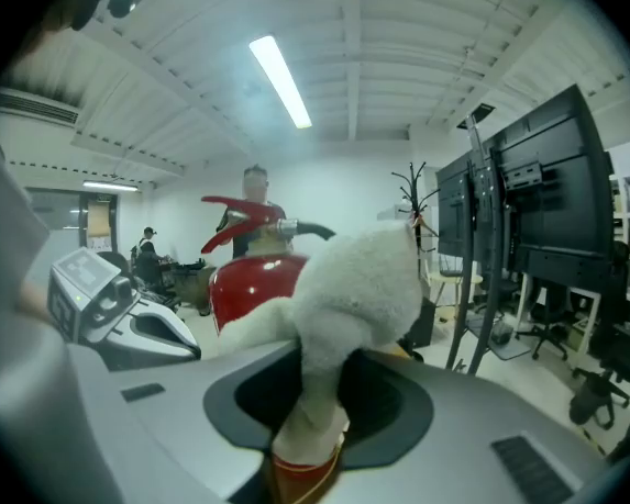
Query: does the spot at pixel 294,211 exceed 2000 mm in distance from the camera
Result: Yep.
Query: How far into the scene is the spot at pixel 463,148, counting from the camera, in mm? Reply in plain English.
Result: In camera coordinates, the spot at pixel 463,148 has a depth of 1773 mm.
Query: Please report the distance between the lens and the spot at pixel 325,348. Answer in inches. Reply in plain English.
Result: The spot at pixel 325,348 lies at roughly 3.1 in from the camera.
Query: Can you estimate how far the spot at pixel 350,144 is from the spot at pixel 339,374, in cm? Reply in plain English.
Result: In the real scene, the spot at pixel 339,374 and the spot at pixel 350,144 are separated by 291.2 cm, point to point.
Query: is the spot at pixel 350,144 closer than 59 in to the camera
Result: Nope.
